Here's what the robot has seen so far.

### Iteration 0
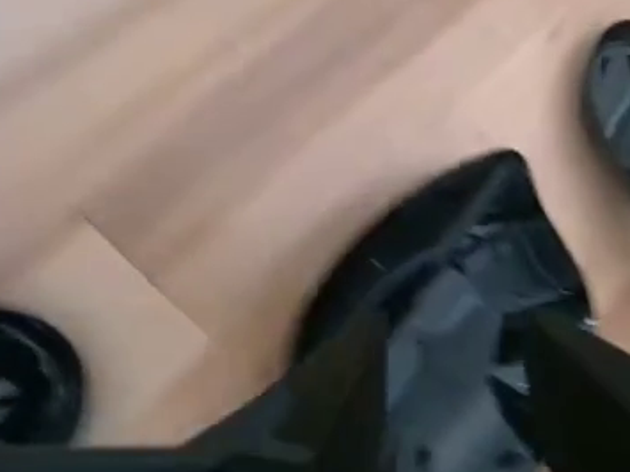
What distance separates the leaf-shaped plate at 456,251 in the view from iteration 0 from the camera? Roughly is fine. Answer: approximately 136 millimetres

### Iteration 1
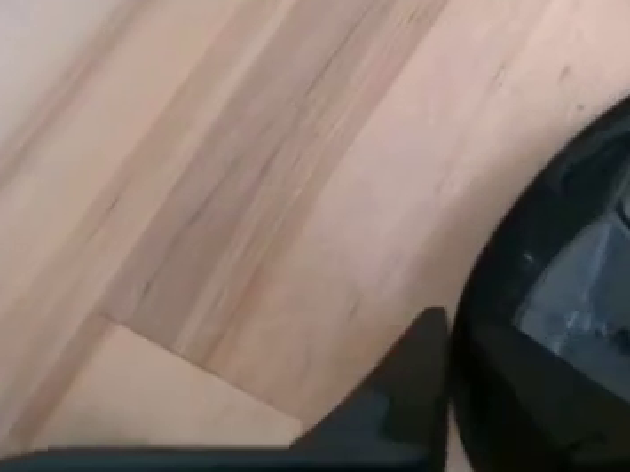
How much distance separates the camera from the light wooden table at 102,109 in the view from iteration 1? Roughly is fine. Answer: approximately 116 millimetres
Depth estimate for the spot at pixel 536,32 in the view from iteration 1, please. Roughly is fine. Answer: approximately 126 millimetres

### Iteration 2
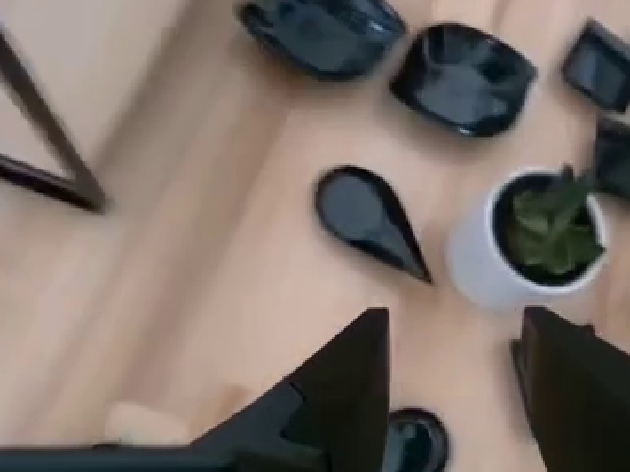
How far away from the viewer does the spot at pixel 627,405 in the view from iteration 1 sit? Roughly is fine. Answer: approximately 62 millimetres
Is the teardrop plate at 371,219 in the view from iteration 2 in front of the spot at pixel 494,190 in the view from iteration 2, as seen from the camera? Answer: no
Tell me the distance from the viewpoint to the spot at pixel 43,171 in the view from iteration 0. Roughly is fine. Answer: approximately 140 millimetres
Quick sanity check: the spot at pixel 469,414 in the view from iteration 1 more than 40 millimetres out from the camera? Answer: yes
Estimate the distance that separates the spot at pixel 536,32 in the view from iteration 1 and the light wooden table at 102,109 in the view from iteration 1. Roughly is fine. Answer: approximately 94 millimetres
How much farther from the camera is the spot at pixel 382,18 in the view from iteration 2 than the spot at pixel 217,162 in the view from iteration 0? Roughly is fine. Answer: 229 millimetres
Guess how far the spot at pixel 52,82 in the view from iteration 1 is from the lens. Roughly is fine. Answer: approximately 115 millimetres
